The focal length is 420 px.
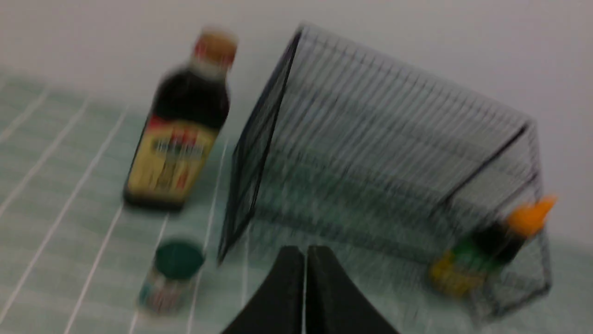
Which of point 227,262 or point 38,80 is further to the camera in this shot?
point 38,80

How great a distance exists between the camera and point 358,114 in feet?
2.037

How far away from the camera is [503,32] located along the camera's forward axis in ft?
1.758

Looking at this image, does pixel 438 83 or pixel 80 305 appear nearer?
pixel 80 305

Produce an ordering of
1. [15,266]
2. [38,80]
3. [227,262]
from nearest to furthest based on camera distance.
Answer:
[15,266] → [227,262] → [38,80]

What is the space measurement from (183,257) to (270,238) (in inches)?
7.53

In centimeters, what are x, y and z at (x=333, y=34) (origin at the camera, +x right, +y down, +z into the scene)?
(4.5, -17.5, 53.3)

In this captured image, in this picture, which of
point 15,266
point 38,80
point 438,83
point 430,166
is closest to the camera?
point 15,266

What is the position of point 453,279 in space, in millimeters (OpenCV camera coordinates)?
(190, 131, 514)

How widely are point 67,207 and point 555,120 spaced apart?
66.9cm

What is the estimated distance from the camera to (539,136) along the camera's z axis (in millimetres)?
666

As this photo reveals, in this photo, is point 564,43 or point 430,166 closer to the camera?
point 564,43

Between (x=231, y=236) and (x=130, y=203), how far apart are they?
0.115 meters

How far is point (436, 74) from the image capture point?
1.903 ft

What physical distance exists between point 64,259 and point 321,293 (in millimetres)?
355

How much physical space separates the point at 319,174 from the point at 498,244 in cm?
25.8

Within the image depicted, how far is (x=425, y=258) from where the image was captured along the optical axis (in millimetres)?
589

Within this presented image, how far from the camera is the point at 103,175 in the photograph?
45.2 centimetres

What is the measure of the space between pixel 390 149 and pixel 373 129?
0.169 feet

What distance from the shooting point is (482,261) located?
0.477m

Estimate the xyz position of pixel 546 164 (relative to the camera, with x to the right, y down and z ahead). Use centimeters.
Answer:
(41.8, -1.3, 71.0)

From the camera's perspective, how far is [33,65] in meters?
0.524

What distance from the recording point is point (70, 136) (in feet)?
1.540
